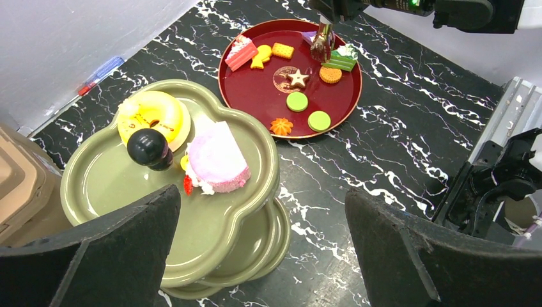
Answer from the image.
A horizontal scan of the image sees the pink swirl pastry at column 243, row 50 before the black knob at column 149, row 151. At which edge, right or left, does the scan finish?
left
If both were the same real size, which would look smaller in the photo: the pink swirl pastry or the black knob?
the pink swirl pastry
From the camera's view, which side of the black knob should I push, left or right, to slide it away from the pink swirl pastry?
right
Is `depth(the black knob) - depth(the pink swirl pastry)` positive or negative?
negative
